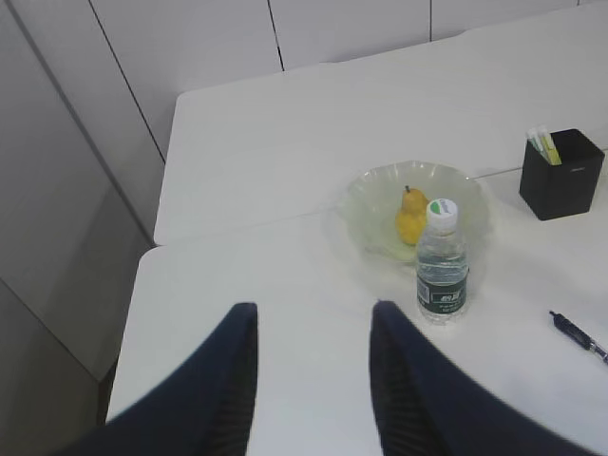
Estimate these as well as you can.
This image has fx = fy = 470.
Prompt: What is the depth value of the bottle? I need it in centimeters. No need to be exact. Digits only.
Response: 53

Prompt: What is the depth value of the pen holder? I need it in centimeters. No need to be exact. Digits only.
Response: 66

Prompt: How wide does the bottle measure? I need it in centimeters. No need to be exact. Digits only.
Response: 5

